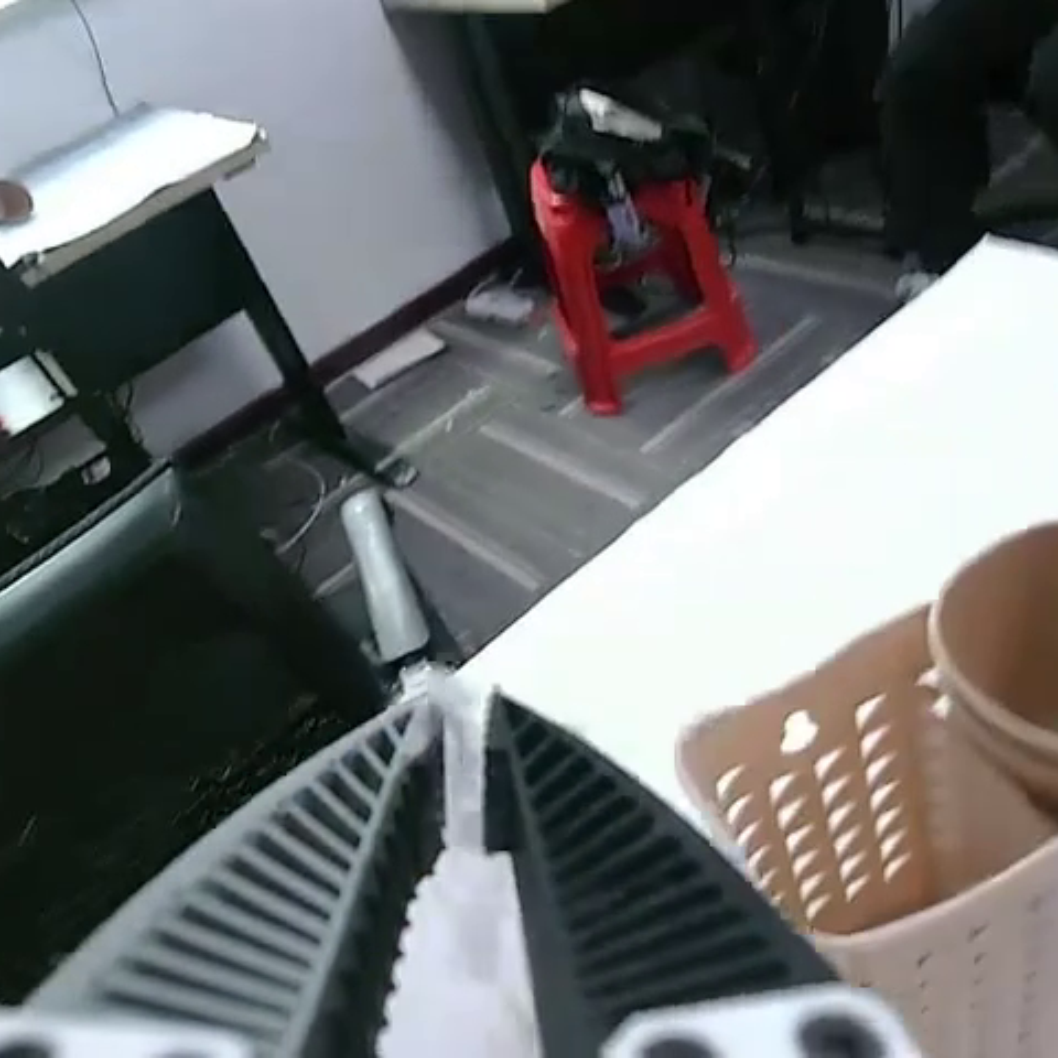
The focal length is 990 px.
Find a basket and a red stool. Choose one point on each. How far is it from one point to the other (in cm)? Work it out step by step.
Basket: pixel (986, 931), depth ≈ 23.8 cm
Red stool: pixel (671, 208), depth ≈ 178.7 cm
Gap across the image ≈ 70.0 cm
Depth gap = 178.7 - 23.8 = 154.9 cm
Total distance = √(gap across the image² + depth gap²) = √(70.0² + 154.9²) = 170.0 cm
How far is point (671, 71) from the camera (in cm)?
223.8
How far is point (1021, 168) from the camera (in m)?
2.17
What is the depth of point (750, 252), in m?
2.29
